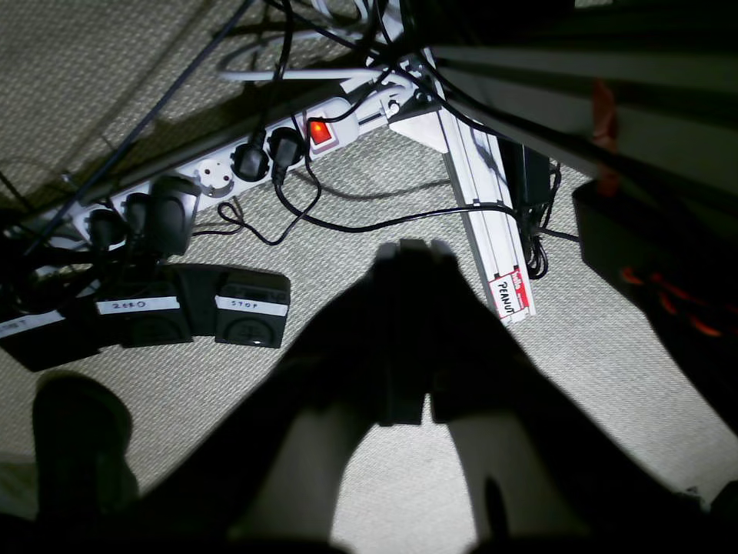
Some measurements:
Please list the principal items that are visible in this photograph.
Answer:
The items in view include a power strip with plugs, several cables, black pedals with white labels, a metal frame bar and dark gripper jaws.
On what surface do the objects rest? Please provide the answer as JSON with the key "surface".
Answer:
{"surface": "grey carpeted floor"}
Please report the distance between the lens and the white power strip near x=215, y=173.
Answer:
435mm
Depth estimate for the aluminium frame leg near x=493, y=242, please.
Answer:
568mm
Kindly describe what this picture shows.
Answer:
The picture shows a dark gripper pointing down towards a floor where a power strip, tangled cables, labelled black pedals and a metal frame bar can be seen.
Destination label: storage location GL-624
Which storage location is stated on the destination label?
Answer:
GL-624
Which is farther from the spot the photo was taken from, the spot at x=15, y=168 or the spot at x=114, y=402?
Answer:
the spot at x=114, y=402
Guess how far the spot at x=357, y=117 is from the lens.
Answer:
442mm
